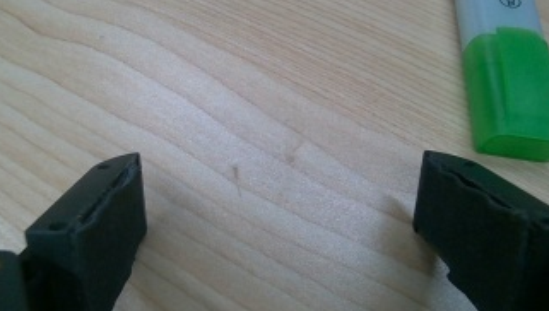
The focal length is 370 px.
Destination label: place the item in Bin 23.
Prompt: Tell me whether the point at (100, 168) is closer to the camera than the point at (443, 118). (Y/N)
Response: Y.

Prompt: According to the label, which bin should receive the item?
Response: Bin 23

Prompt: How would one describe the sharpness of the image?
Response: Somewhat soft and grainy

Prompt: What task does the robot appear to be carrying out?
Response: Unclear; possibly tabletop manipulation

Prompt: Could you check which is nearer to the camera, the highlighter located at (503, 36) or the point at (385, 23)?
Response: highlighter located at (503, 36)

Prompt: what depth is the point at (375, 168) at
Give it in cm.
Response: 11.7

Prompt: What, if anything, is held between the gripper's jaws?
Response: Nothing

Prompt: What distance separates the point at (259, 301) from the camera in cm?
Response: 9.7

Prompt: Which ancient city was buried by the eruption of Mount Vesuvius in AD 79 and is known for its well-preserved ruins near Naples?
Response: The city was Pompeii.

